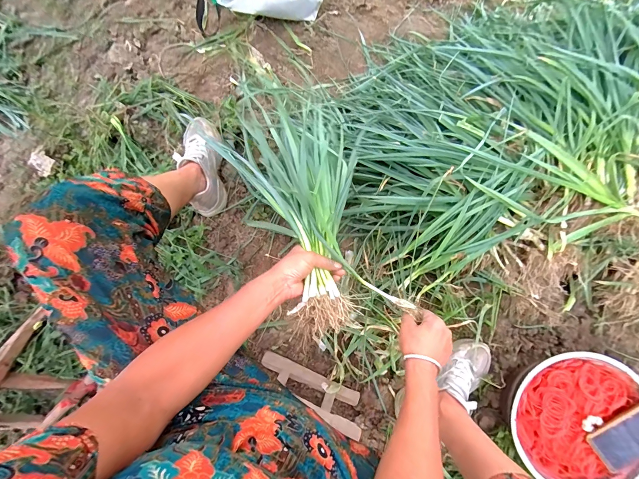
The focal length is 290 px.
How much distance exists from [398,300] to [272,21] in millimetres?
879

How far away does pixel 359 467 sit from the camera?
15.51 inches

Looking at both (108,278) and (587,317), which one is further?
(587,317)

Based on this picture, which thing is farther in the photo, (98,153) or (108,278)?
(98,153)

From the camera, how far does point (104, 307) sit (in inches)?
13.51

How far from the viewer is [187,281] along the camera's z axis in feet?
2.44

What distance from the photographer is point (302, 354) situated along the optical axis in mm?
700

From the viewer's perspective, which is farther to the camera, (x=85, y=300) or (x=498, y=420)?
(x=498, y=420)

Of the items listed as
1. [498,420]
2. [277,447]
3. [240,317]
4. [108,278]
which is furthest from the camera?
[498,420]

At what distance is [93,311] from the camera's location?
339 mm

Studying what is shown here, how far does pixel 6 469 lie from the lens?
0.20 meters

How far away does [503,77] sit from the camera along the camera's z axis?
62.0 cm

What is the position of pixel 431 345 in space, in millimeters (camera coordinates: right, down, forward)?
(169, 160, 444)

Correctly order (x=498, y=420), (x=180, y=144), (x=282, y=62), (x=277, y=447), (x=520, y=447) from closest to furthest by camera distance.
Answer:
(x=277, y=447) → (x=520, y=447) → (x=498, y=420) → (x=180, y=144) → (x=282, y=62)

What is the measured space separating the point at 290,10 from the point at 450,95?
491mm

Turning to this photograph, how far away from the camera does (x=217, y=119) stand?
0.82 m

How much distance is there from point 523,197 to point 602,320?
1.269ft

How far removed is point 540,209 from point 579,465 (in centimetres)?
49.0

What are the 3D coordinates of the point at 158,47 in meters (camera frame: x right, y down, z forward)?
(-0.485, -0.578, 0.884)

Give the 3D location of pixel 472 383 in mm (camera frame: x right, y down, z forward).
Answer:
(333, 312, 638)

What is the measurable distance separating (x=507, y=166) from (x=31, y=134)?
1204 mm

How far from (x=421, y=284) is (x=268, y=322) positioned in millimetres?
378

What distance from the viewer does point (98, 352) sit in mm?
349
